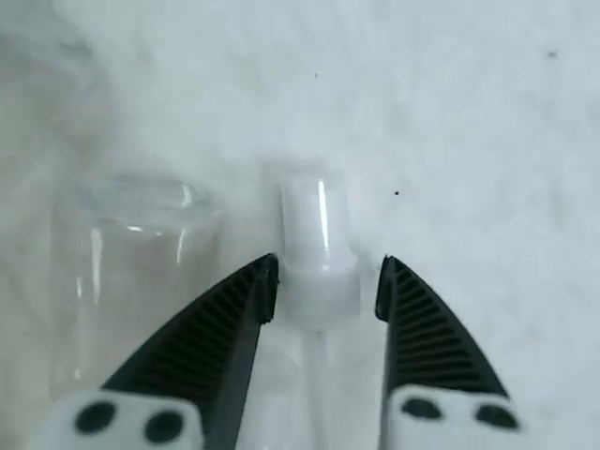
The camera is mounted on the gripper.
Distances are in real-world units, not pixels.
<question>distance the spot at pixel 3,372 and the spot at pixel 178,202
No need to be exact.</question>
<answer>about 102 millimeters</answer>
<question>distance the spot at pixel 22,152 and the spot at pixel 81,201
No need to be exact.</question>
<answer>about 24 millimeters</answer>
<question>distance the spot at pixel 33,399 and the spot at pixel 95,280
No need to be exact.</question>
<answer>about 61 millimeters</answer>
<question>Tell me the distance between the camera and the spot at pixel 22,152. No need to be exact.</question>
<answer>about 140 millimeters</answer>
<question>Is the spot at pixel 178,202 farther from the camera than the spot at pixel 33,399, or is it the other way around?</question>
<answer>the spot at pixel 33,399</answer>
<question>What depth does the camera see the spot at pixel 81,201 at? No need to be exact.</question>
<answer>about 142 millimeters</answer>
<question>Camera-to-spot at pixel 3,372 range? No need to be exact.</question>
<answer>about 163 millimeters</answer>
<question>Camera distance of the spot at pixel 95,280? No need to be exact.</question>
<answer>about 150 millimeters</answer>
